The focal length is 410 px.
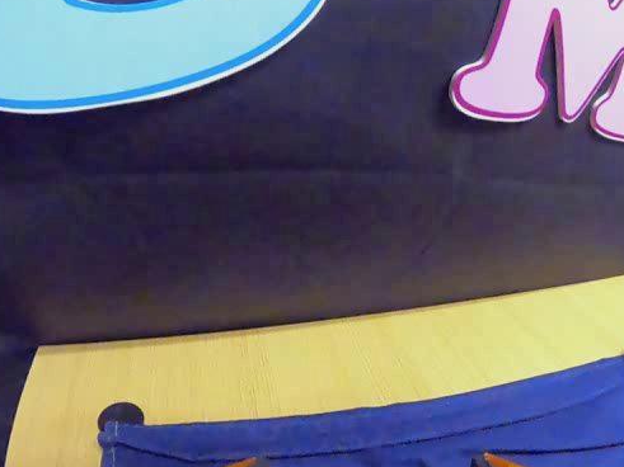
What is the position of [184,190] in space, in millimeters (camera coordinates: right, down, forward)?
(-102, -40, 314)

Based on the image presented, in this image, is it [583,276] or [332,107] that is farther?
[583,276]

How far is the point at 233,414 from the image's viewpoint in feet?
1.187

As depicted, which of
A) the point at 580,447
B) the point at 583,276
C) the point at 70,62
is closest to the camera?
the point at 70,62

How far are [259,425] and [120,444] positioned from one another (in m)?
0.143

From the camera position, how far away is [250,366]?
1.396 feet

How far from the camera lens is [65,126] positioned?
244 mm

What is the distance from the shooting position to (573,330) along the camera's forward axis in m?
0.489

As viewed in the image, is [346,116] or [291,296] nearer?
[346,116]

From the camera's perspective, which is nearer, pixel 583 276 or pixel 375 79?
pixel 375 79

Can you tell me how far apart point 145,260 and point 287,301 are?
0.170m

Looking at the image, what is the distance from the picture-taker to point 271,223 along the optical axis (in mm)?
363

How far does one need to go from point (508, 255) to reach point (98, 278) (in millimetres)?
483

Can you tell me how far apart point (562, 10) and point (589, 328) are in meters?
0.501

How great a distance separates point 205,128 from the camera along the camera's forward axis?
0.280 metres

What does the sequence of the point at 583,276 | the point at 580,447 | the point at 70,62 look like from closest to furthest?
1. the point at 70,62
2. the point at 580,447
3. the point at 583,276

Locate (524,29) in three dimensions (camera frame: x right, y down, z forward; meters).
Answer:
(0.165, -0.203, 0.267)

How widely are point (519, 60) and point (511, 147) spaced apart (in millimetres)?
108

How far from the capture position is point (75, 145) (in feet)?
0.846

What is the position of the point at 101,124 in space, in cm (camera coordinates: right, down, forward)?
(-15.1, -9.1, 25.4)

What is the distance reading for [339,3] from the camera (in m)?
0.237

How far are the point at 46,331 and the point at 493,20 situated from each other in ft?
1.844

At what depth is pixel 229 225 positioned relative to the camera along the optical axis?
1.154 feet
